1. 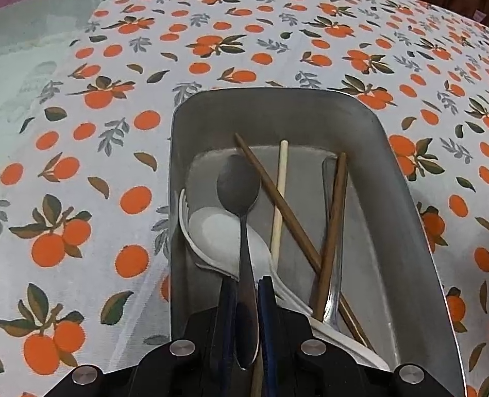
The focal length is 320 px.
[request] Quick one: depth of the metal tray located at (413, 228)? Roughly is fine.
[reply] 15 cm.
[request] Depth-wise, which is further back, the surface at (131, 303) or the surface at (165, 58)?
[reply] The surface at (165, 58).
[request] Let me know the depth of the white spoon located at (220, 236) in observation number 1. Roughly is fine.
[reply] 17 cm.
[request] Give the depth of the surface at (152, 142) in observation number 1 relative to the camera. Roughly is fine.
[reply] 23 cm.
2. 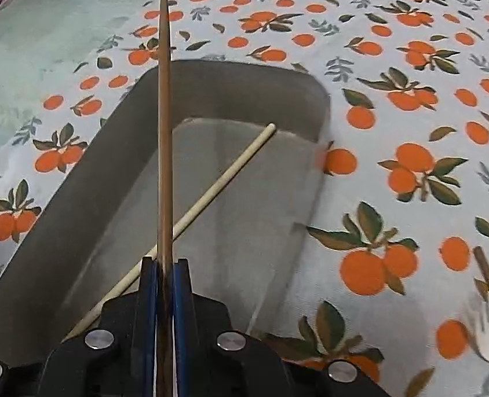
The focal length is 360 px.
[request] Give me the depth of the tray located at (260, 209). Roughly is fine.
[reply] 21 cm.
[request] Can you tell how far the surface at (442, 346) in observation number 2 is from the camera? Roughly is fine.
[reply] 16 cm.
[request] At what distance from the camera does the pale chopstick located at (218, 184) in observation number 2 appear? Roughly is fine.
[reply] 22 cm.
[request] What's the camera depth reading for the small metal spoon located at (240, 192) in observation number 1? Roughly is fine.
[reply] 20 cm.
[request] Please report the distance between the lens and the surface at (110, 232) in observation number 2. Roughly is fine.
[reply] 22 cm.
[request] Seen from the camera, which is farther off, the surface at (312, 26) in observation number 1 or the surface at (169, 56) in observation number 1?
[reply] The surface at (312, 26) in observation number 1.
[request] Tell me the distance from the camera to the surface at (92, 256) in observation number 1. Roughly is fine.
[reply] 18 cm.
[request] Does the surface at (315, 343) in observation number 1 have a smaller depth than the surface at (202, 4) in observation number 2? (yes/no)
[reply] Yes.
